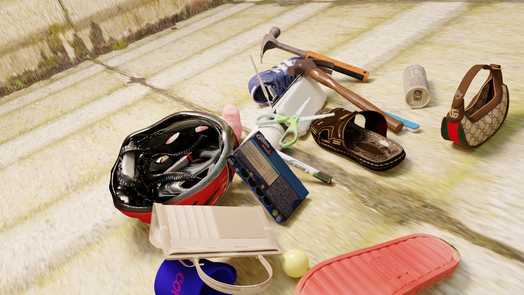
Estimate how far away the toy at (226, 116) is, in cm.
88.9
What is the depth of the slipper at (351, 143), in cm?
77.8
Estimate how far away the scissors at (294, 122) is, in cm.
80.1
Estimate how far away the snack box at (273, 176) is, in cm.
66.6
